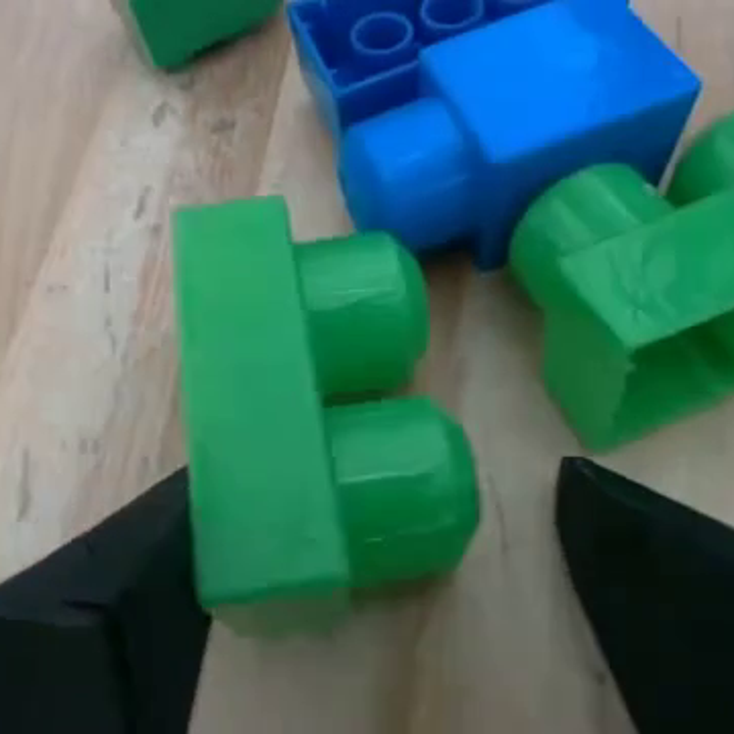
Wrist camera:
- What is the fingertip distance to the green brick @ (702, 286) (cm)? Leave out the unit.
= 5.3
